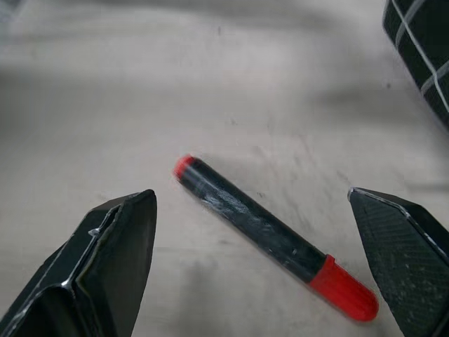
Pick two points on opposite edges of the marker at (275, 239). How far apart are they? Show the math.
Actual span ≈ 1.7 cm
Edges: (265, 253), (287, 225)
Span in pixels = √((287 − 265)² + (253 − 225)²) = 36 px
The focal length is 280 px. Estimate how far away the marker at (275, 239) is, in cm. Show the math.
Distance from the camera = focal length × actual span / span in pixels = 280 × 1.7 / 36 = 13.2 cm
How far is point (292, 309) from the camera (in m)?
0.129
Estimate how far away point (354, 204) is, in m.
0.097
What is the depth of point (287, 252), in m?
0.132
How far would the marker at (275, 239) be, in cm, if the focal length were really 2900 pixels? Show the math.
Distance from the camera = focal length × actual span / span in pixels = 2900 × 1.7 / 36 = 136.9 cm
